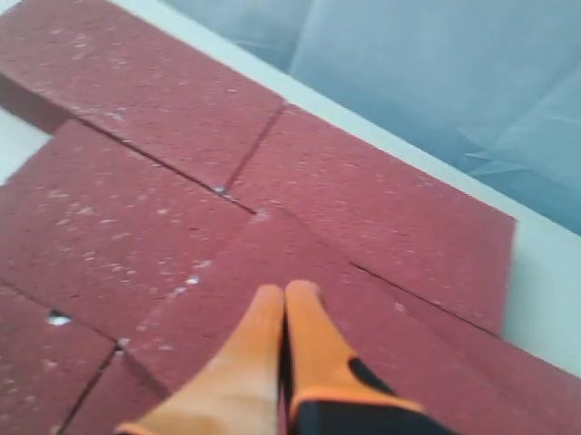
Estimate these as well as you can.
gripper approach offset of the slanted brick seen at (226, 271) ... 12.1 cm
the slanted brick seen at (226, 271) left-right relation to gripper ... left
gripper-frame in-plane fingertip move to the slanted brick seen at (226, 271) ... left: 3.4 cm; down: 5.5 cm
